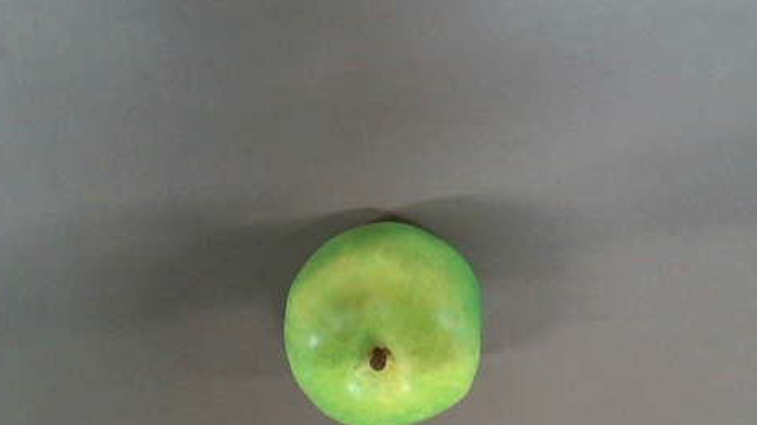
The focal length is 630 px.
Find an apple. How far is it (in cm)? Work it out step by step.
Pixel: (383, 321)
Edges: (284, 326), (481, 326)
Apparent size = 481 - 284 = 197 px
Physical size: about 7.5 cm
Distance from the camera = focal length * physical size / apparent size = 630 * 7.5 / 197 = 24.0 cm
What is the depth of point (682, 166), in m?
0.262
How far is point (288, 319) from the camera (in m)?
0.240
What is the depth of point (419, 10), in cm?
24.0
